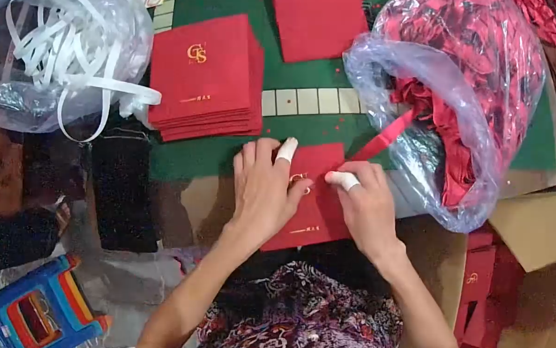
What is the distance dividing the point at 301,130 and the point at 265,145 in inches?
2.80

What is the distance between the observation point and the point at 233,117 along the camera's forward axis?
14.01 inches

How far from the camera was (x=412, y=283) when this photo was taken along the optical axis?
1.111 feet

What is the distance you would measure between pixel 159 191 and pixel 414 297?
410 mm

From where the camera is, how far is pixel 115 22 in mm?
253

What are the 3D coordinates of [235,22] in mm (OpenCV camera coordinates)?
(-58, -208, 352)

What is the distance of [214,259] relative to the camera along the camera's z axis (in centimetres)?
33.7

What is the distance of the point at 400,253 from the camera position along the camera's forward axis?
34.6 cm

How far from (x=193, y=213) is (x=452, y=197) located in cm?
40.1

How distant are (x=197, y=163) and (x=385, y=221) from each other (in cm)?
28.0

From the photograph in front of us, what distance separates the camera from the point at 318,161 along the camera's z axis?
0.410 m

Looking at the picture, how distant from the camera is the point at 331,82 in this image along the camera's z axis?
419mm

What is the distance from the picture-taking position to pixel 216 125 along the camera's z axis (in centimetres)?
36.2

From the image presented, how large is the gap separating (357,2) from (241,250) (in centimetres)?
41.3

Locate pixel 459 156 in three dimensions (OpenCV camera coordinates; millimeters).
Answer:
(269, -32, 365)

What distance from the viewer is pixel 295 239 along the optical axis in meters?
0.418

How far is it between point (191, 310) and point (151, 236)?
15.9 cm

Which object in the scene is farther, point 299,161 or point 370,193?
point 299,161

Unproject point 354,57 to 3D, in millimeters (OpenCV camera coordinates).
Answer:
(111, -171, 385)
